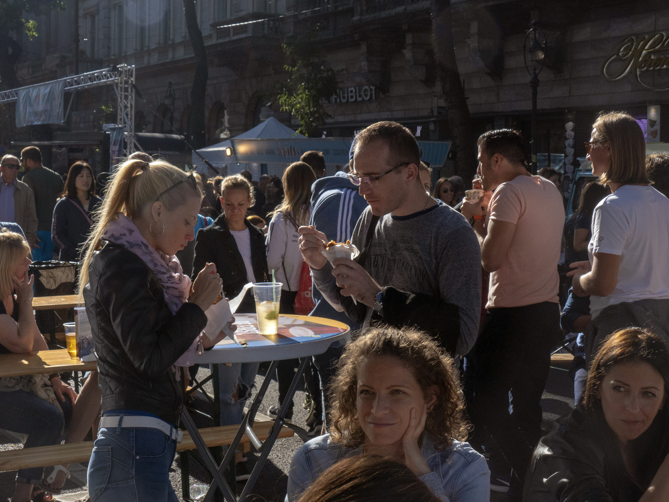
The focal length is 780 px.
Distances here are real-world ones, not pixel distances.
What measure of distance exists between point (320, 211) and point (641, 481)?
2.56 m

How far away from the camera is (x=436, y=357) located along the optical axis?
7.44 ft

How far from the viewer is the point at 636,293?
139 inches

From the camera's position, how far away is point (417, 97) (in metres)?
20.9

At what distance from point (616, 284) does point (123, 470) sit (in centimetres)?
232

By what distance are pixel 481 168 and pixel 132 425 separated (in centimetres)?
245

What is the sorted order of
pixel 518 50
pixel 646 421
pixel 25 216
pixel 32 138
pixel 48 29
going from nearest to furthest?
pixel 646 421, pixel 25 216, pixel 518 50, pixel 32 138, pixel 48 29

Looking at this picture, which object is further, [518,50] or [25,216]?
[518,50]

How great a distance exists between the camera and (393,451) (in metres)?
2.14

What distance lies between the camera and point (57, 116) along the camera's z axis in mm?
21334

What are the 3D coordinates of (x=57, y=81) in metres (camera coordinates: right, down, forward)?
(-7.56, -4.63, 20.93)

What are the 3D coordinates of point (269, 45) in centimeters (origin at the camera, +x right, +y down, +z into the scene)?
(-213, -674, 2543)

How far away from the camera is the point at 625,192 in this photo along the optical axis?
139 inches

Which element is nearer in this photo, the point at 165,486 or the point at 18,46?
the point at 165,486

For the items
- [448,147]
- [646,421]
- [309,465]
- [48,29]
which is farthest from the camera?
[48,29]

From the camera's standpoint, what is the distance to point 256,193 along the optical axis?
38.7 ft

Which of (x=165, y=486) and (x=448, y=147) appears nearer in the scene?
(x=165, y=486)

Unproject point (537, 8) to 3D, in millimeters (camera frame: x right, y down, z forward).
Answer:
(4344, -5210, 16810)

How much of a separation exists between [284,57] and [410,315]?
936 inches

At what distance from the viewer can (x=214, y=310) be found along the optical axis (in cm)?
292

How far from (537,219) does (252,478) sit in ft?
6.06

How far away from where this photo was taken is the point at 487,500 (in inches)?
84.3

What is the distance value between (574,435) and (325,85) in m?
18.9
